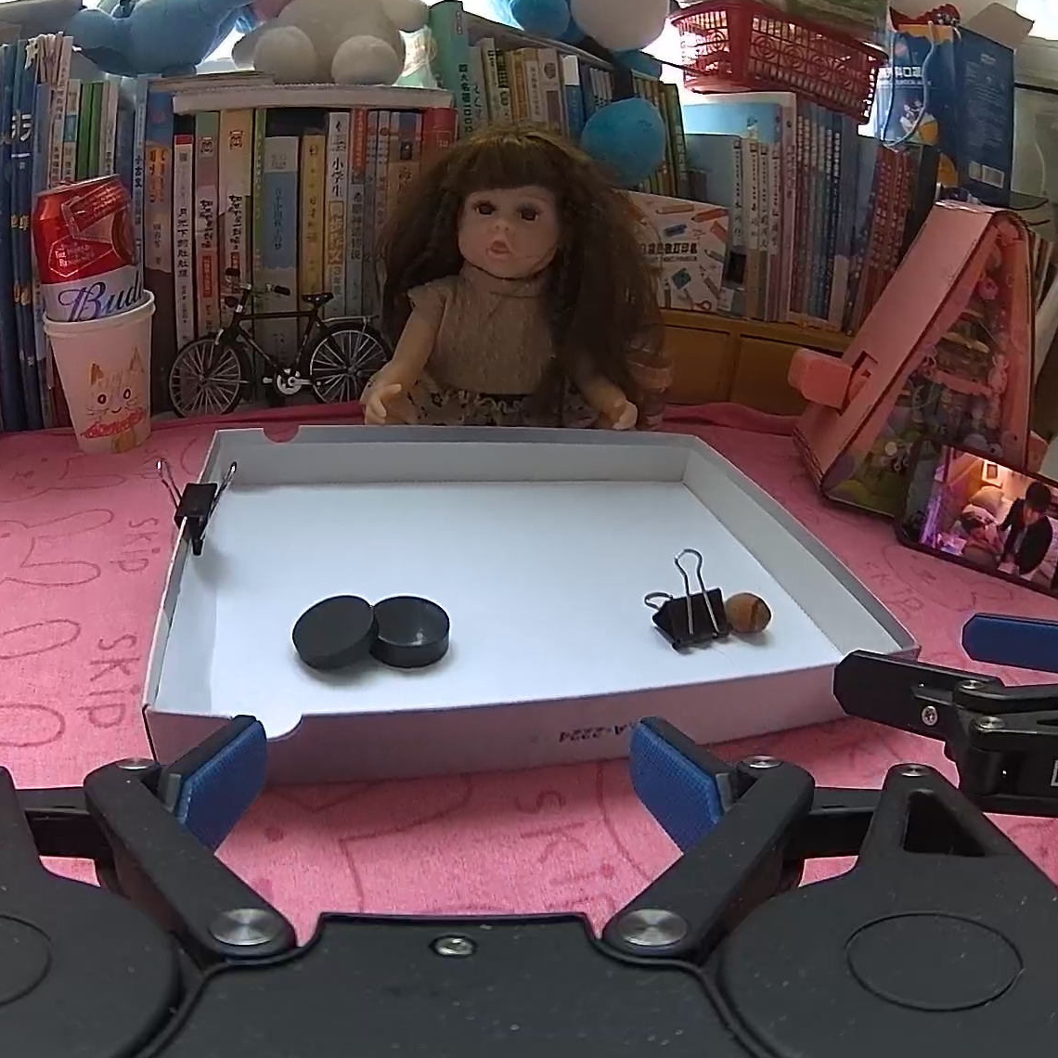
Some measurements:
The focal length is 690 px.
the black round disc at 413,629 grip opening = 29 millimeters
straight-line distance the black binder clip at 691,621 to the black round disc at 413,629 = 128 millimeters
